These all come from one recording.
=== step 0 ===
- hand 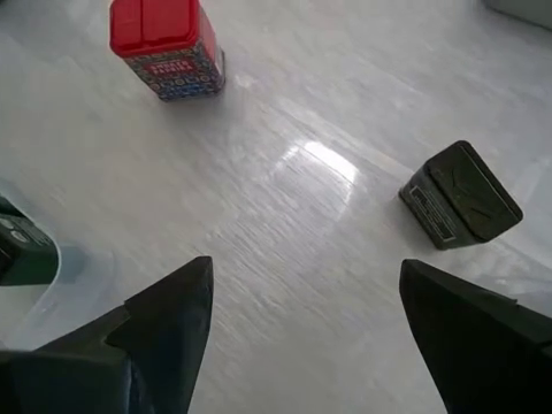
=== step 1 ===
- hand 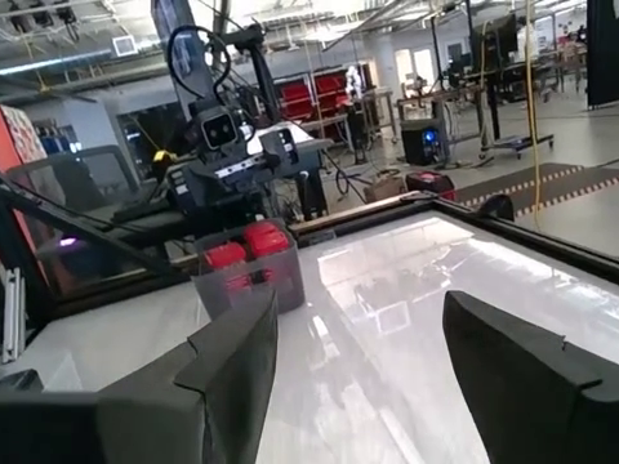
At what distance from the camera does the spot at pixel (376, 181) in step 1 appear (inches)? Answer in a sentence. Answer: The spot at pixel (376, 181) in step 1 sits 151.3 in from the camera.
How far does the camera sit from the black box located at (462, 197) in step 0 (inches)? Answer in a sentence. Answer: The black box located at (462, 197) in step 0 has a depth from the camera of 8.4 in.
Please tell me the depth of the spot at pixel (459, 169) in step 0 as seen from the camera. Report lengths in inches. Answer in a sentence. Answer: The spot at pixel (459, 169) in step 0 is at a depth of 8.5 in.
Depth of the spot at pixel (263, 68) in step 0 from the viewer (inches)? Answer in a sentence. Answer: The camera sees the spot at pixel (263, 68) in step 0 at a depth of 13.4 in.
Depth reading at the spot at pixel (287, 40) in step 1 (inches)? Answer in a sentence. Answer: The spot at pixel (287, 40) in step 1 is at a depth of 170.9 in.
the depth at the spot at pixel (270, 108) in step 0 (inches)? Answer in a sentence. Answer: The distance between the lens and the spot at pixel (270, 108) in step 0 is 13.1 in.
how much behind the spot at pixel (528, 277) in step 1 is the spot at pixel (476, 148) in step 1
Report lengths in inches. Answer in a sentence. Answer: From the camera, the spot at pixel (476, 148) in step 1 is more distant than the spot at pixel (528, 277) in step 1 by 157.8 in.
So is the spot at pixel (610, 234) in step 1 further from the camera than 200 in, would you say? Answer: no
